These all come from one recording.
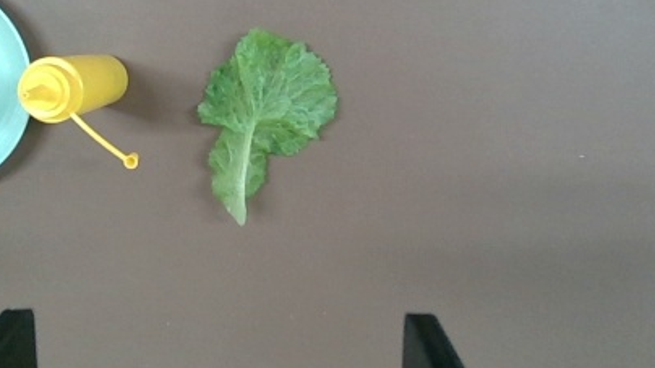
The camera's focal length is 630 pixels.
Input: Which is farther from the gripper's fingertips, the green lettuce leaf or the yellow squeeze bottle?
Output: the green lettuce leaf
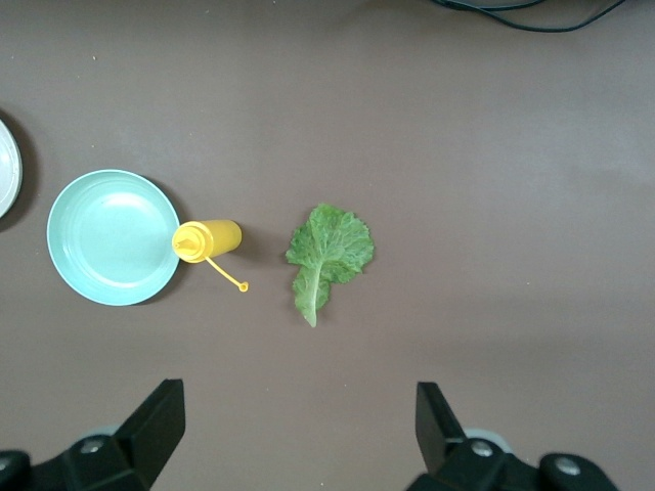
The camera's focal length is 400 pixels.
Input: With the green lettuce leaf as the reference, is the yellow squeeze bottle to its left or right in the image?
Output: left
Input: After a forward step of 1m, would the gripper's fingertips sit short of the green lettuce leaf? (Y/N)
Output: N
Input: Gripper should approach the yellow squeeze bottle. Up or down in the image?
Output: up
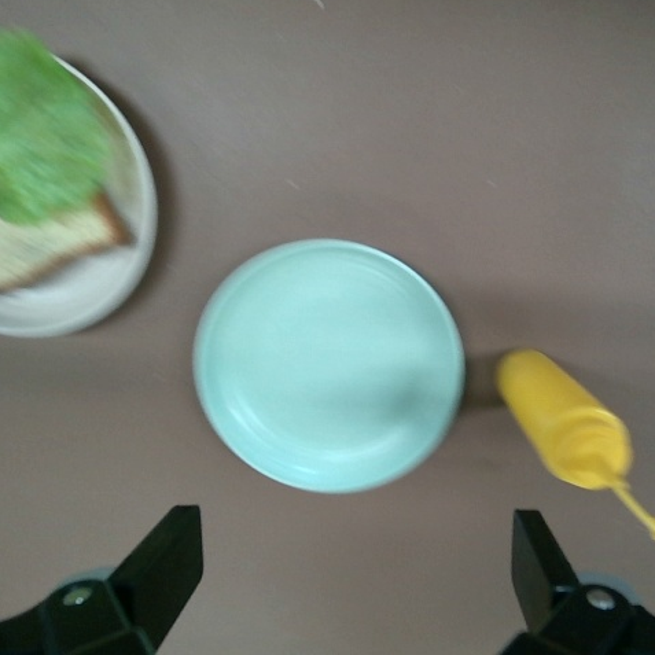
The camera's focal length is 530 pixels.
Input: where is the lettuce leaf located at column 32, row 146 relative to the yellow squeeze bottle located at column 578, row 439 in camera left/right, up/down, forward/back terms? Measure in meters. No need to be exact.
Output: left 0.34m, then up 0.18m, then forward 0.06m
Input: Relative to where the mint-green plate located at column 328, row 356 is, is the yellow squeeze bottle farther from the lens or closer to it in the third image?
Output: closer
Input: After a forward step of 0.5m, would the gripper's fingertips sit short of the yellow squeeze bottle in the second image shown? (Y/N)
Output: N
